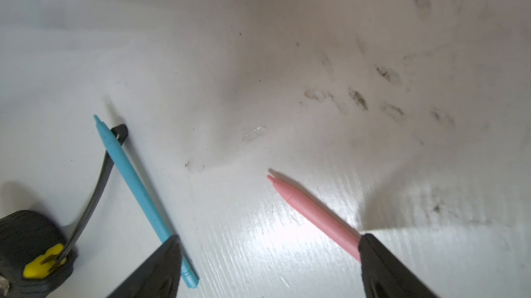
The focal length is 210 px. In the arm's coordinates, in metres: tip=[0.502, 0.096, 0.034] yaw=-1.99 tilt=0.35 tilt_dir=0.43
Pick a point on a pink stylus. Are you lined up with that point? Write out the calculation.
Pink stylus: pixel (314, 211)
Where the gripper would land: (277, 221)
Gap right in the image ~ 0.019 m
Gap up in the image ~ 0.011 m
Image right, in the arm's axes = (cos(yaw), sin(yaw)) = (cos(-1.99), sin(-1.99)) = (-0.407, -0.913)
Image up, in the arm's axes = (-sin(yaw), cos(yaw)) = (0.913, -0.407)
Move = gap right * image right + gap up * image up = 0.019 * (-0.407, -0.913) + 0.011 * (0.913, -0.407) = (0.002, -0.022) m
New position = tip + move = (0.502, 0.096) + (0.002, -0.022) = (0.504, 0.074) m
Length of the move = sqrt(0.002**2 + (-0.022)**2) = 0.022 m
Lined up (within 0.02 m)? 0.022 >= 0.02, so no
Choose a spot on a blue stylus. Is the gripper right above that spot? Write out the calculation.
Blue stylus: pixel (137, 184)
Where the gripper would land: (277, 221)
Gap right in the image ~ -0.084 m
Gap up in the image ~ 0.011 m
Image right, in the arm's axes = (cos(yaw), sin(yaw)) = (cos(-1.99), sin(-1.99)) = (-0.407, -0.913)
Image up, in the arm's axes = (-sin(yaw), cos(yaw)) = (0.913, -0.407)
Move = gap right * image right + gap up * image up = -0.084 * (-0.407, -0.913) + 0.011 * (0.913, -0.407) = (0.044, 0.072) m
New position = tip + move = (0.502, 0.096) + (0.044, 0.072) = (0.546, 0.168) m
Length of the move = sqrt(0.044**2 + 0.072**2) = 0.084 m
Lined up (within 0.02 m)? 0.084 >= 0.02, so no
